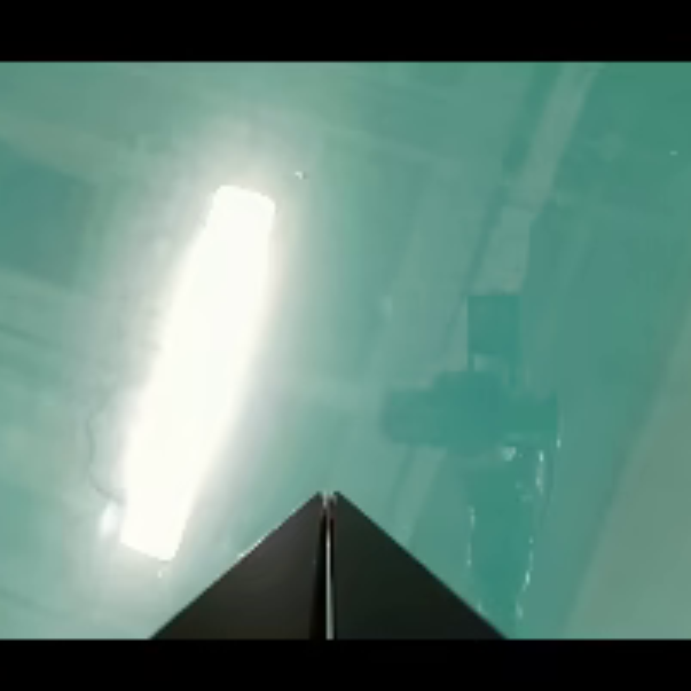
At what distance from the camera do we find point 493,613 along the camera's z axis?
341 mm

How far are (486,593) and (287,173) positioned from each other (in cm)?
20.2

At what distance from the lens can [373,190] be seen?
1.118 ft

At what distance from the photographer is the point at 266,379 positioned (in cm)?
34.8

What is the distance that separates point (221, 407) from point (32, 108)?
16.1cm

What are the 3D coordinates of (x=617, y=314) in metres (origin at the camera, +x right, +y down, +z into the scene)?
(0.111, -0.012, 0.334)

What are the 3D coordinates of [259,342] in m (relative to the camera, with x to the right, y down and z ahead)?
(-0.038, -0.002, 0.348)

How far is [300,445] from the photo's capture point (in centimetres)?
34.8

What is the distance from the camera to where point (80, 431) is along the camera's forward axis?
357 millimetres

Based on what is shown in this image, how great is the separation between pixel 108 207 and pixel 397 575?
10.87 inches

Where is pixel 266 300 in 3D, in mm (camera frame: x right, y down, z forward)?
(-35, -20, 347)

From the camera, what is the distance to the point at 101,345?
355 mm

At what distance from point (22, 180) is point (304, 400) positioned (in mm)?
164

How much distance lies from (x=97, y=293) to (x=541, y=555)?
0.228 metres

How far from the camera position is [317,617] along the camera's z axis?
13.5cm

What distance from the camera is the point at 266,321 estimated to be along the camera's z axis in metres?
0.347

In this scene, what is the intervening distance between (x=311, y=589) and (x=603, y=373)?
0.239m

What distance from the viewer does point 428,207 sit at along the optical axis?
13.33 inches
